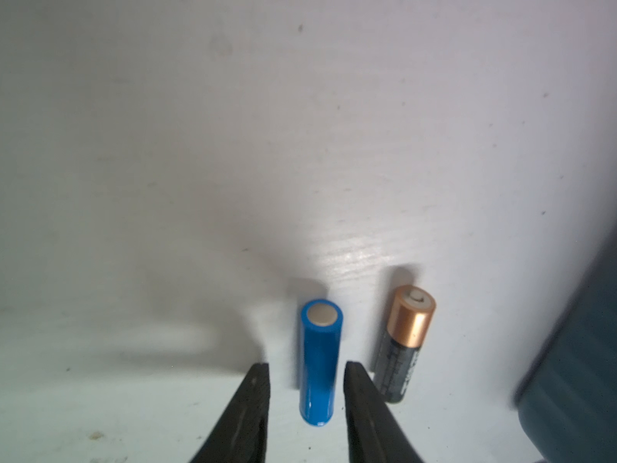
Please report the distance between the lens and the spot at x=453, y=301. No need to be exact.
4 in.

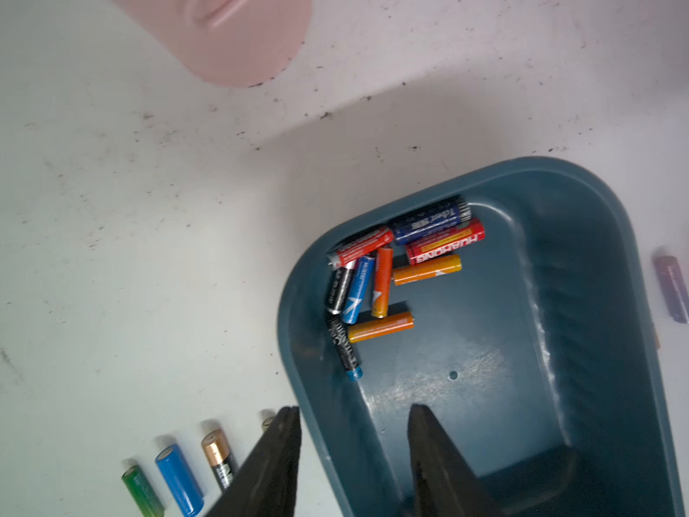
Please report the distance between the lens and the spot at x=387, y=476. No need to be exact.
8 in.

